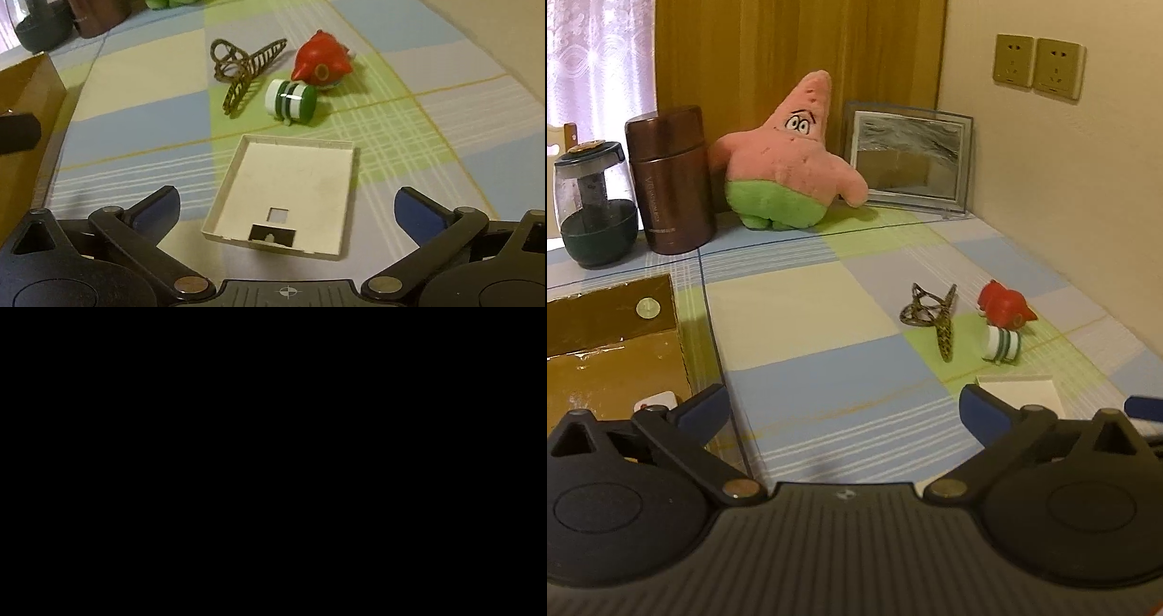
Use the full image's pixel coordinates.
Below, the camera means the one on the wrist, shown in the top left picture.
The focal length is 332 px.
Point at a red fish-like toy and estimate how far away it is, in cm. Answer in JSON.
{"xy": [322, 65], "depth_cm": 26.8}
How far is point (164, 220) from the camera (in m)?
0.11
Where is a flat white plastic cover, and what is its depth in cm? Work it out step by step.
Position in the image: (289, 171)
Opposite edges: (222, 181), (351, 204)
Size in pixels = √((351 - 222)² + (204 - 181)²) = 131 px
True size ≈ 9.0 cm
Distance from the camera = focal length · true size / size in pixels = 332 · 9.0 / 131 = 22.8 cm
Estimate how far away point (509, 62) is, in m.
0.28
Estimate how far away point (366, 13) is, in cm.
40.0
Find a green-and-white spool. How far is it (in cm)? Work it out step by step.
Position in the image: (291, 103)
Opposite edges: (265, 99), (316, 105)
Size in pixels = √((316 - 265)² + (105 - 99)²) = 51 px
True size ≈ 4.0 cm
Distance from the camera = focal length · true size / size in pixels = 332 · 4.0 / 51 = 26.0 cm
